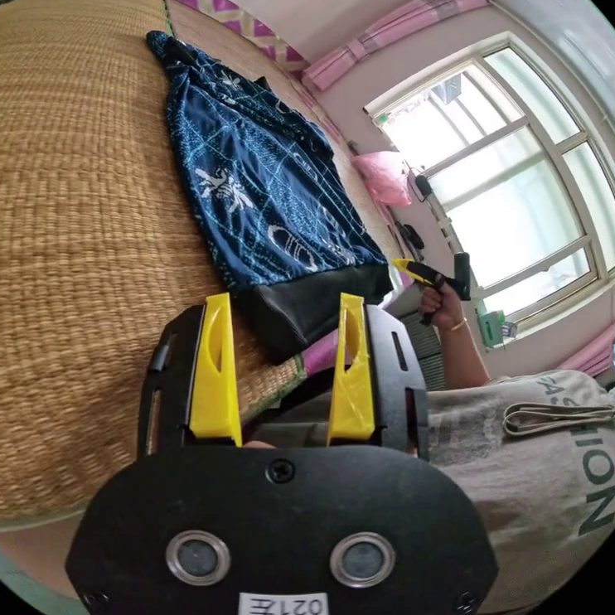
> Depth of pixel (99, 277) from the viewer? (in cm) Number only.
11.4
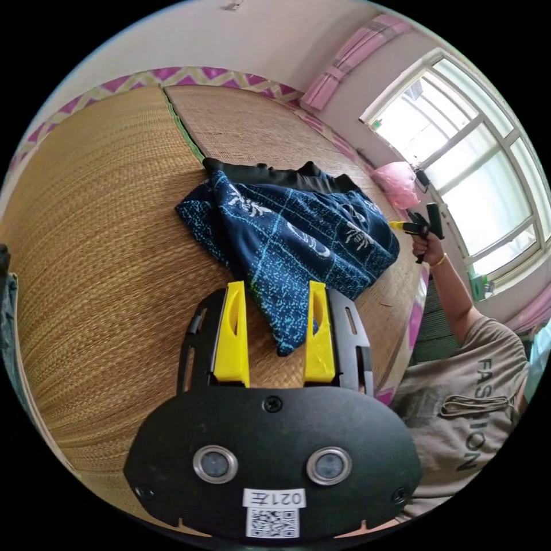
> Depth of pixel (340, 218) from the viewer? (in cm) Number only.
32.5
